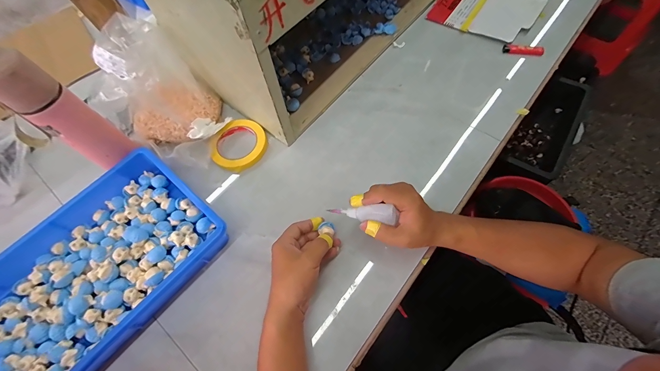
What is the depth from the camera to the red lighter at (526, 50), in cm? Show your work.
Edge pixels: (502, 48), (544, 52)
Real size across the line of sight ≈ 9.1 cm
Size in pixels = sqrt((544 - 502)^2 + (52 - 48)^2) = 42 px
Focal length ≈ 280 px
Depth = focal length * real size / size in pixels = 280 * 9.1 / 42 = 60.7 cm
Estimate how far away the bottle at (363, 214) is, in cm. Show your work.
Edge pixels: (327, 210), (398, 219)
Real size across the line of sight ≈ 10.1 cm
Size in pixels = sqrt((398 - 327)^2 + (219 - 210)^2) = 72 px
Depth = focal length * real size / size in pixels = 280 * 10.1 / 72 = 39.3 cm
